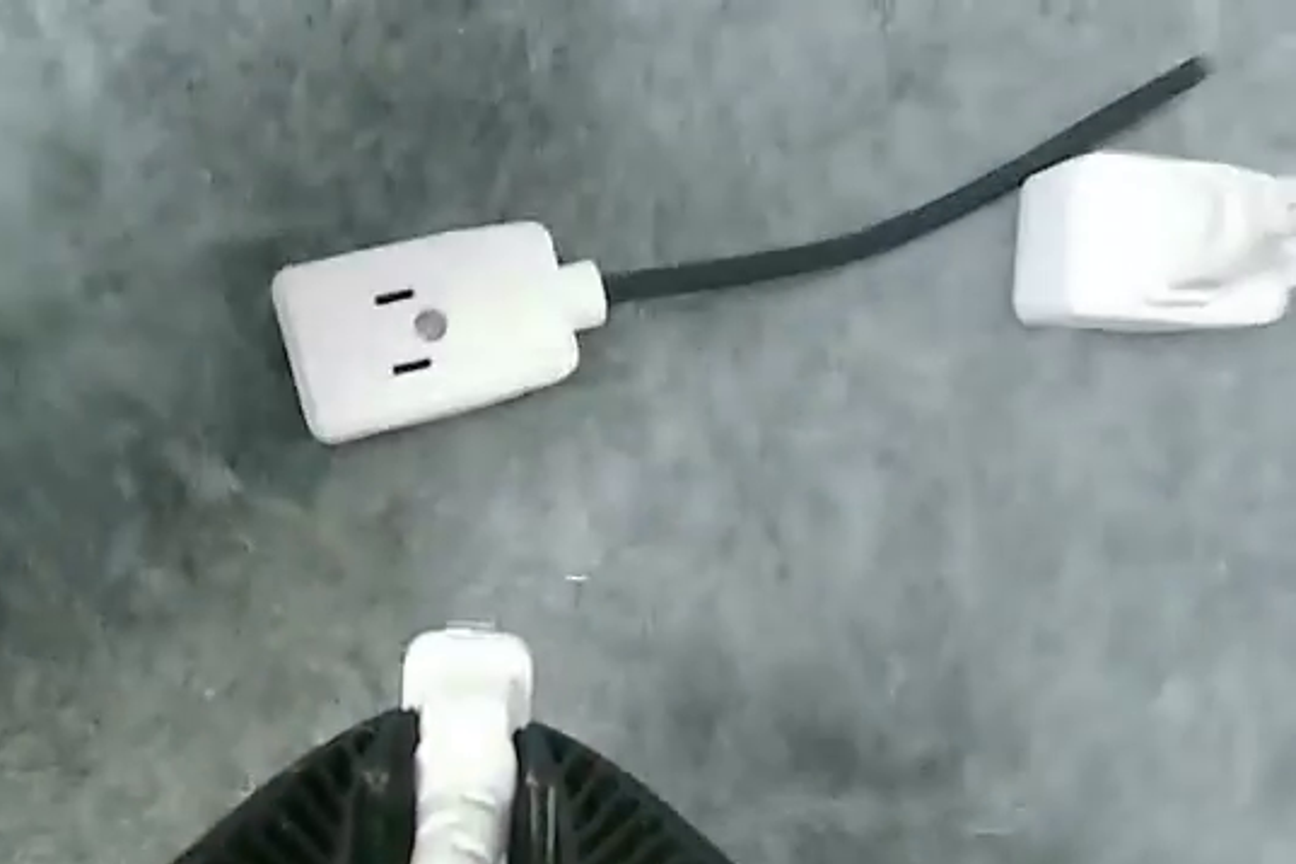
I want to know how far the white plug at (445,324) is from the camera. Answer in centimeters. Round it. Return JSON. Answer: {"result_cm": 19}
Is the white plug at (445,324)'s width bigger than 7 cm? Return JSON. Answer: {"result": false}
